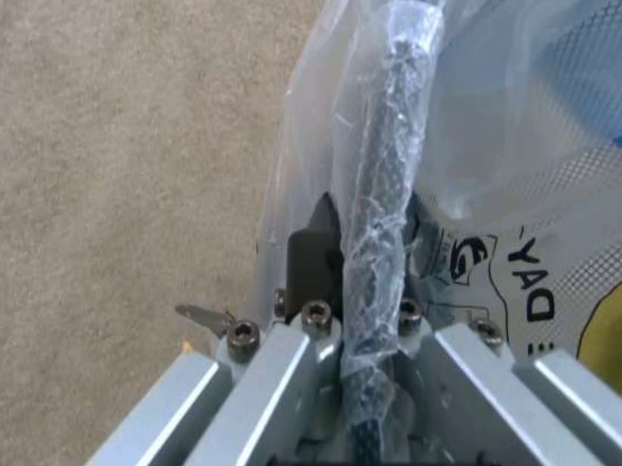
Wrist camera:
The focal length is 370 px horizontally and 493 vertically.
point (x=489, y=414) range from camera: 7.6 centimetres
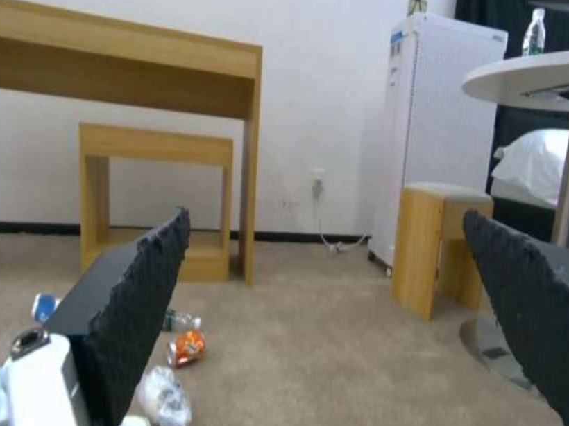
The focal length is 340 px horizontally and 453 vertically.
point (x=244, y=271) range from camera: 152.6 centimetres
